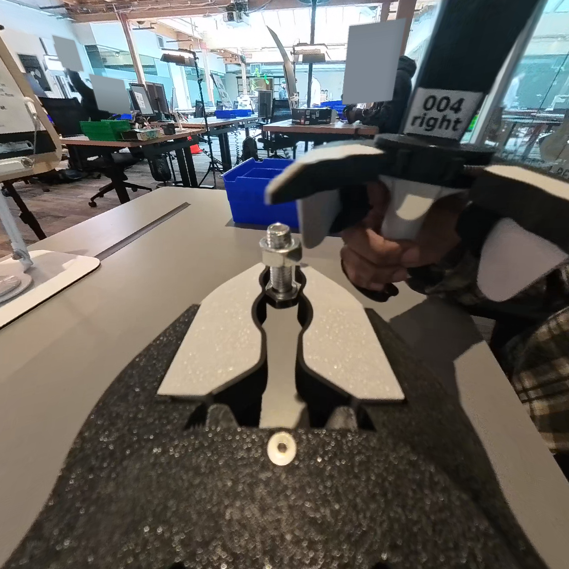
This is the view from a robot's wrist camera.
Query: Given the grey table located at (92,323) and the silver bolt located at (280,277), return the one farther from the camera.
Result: The grey table, I'd say.
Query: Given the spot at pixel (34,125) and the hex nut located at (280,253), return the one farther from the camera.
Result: The spot at pixel (34,125), I'd say.
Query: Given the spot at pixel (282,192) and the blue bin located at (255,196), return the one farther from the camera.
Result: The blue bin located at (255,196), I'd say.
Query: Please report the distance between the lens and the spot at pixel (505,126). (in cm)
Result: Depth: 308.8 centimeters.
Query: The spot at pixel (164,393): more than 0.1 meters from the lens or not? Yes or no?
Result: no
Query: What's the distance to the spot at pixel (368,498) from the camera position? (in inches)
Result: About 1.7 inches.
